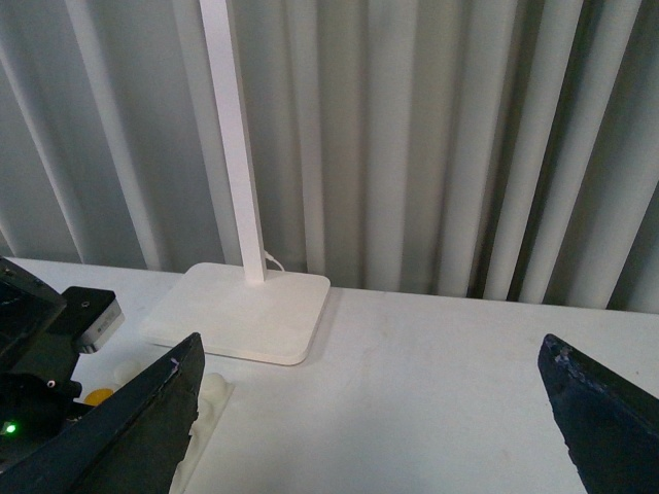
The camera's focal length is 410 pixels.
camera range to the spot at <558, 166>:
48 centimetres.
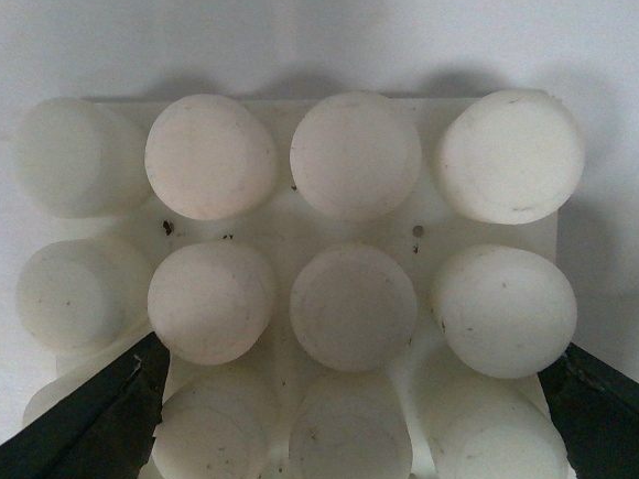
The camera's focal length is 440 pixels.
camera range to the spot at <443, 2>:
11 centimetres.
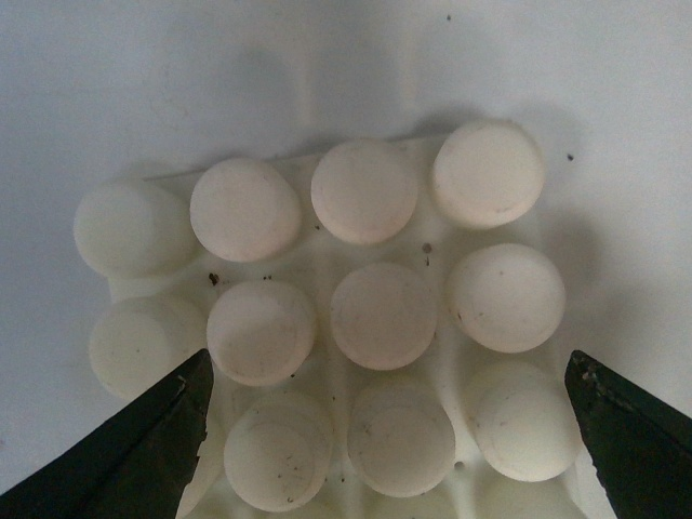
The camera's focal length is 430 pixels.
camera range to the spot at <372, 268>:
11 centimetres.
